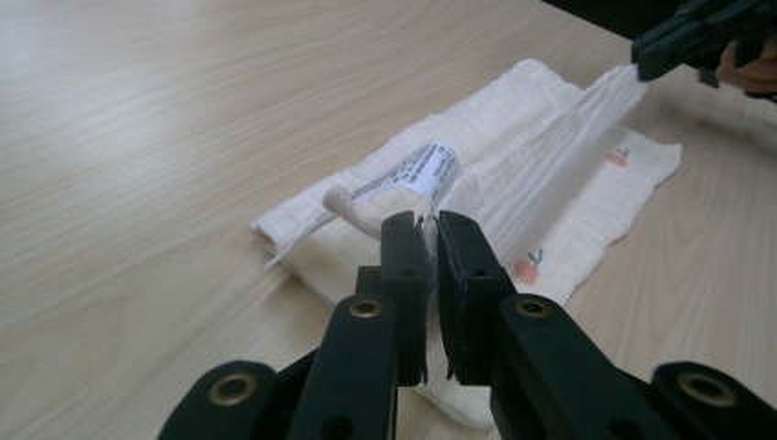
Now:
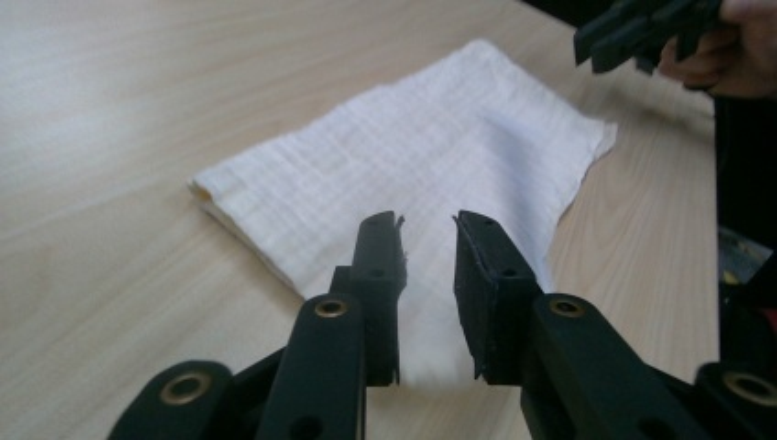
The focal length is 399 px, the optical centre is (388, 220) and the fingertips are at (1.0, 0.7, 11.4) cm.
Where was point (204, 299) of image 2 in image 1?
[266, 354]
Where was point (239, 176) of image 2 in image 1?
[298, 218]
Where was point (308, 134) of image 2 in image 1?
[364, 170]
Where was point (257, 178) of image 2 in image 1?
[316, 220]
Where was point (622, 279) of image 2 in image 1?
[701, 325]
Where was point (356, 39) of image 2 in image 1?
[405, 64]
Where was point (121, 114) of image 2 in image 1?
[185, 155]
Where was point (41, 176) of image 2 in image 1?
[114, 224]
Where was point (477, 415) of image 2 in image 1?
out of view
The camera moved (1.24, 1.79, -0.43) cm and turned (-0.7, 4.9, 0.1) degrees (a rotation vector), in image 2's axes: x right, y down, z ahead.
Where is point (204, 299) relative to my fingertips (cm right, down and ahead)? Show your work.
Same point in image 1: (266, 354)
Lens distortion: small
Without the rotation = (266, 354) rotated by (0.7, -4.9, -0.1) degrees = (228, 353)
Disparity in y = 353 - 299 = 54 px
Pixels from centre = 353 - 220 = 133 px
Depth = (focal length × move down - pixels from centre × move ahead) / disparity = (399 × 1.79 - 133 × (-0.43)) / 54 = (714.21 - (-57.19)) / 54 = 771.4 / 54 = 14.3 cm
Right of the camera = (x - centre x) × depth / focal length = (204 - 388) × 14.3 / 399 = -6.6 cm
Down from the camera = (y - centre y) × depth / focal length = (299 - 220) × 14.3 / 399 = 2.8 cm
Offset = (right, down, depth) - fingertips = (-6.6, 2.8, 14.3) - (1.0, 0.7, 11.4) = (-7.6, 2.1, 2.9) cm
Would closing now pinch that exact spot? no
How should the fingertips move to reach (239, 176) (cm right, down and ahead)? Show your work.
Same point in image 1: (298, 218)
Lens distortion: small
Without the rotation = (298, 218) rotated by (0.7, -4.9, -0.1) degrees = (261, 213)
Disparity in y = 213 - 176 = 37 px
Pixels from centre = 213 - 220 = -7 px
Depth = (focal length × move down - pixels from centre × move ahead) / disparity = (399 × 1.79 - (-7) × (-0.43)) / 37 = (714.21 - 3.01) / 37 = 711.2 / 37 = 19.2 cm
Right of the camera = (x - centre x) × depth / focal length = (239 - 388) × 19.2 / 399 = -7.2 cm
Down from the camera = (y - centre y) × depth / focal length = (176 - 220) × 19.2 / 399 = -2.1 cm
Offset = (right, down, depth) - fingertips = (-7.2, -2.1, 19.2) - (1.0, 0.7, 11.4) = (-8.2, -2.8, 7.8) cm
Would closing now pinch that exact spot? no
